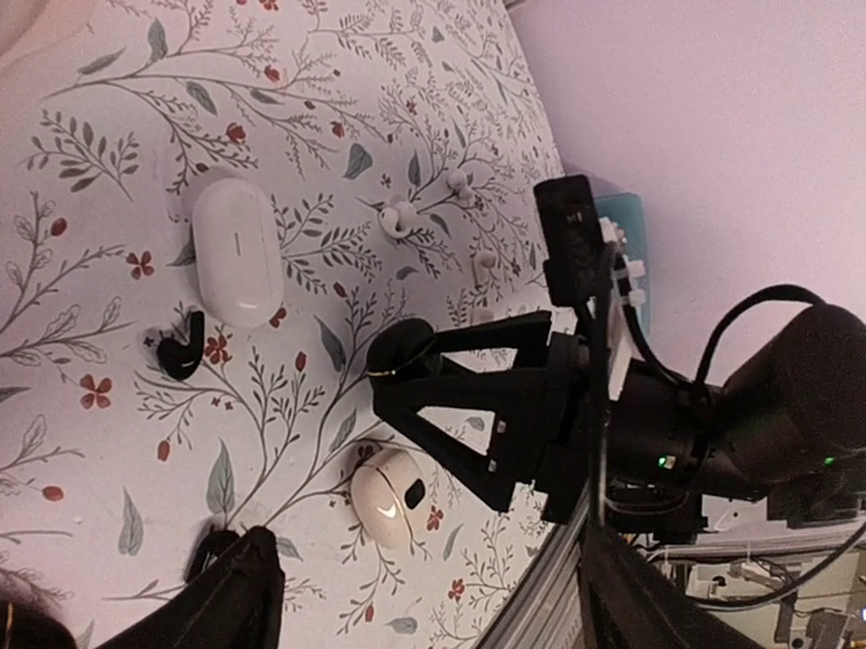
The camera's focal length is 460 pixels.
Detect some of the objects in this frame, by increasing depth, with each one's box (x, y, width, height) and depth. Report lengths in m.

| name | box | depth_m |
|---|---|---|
| black wireless earbud | [157, 311, 47, 70] | 0.160 |
| black plastic object | [534, 176, 69, 132] | 0.175 |
| white computer mouse | [192, 177, 91, 152] | 0.177 |
| white computer mouse | [350, 450, 78, 99] | 0.223 |
| white wireless earbud | [379, 201, 38, 38] | 0.289 |
| white wireless earbud | [445, 169, 23, 23] | 0.368 |
| white wireless earbud | [472, 250, 25, 37] | 0.389 |

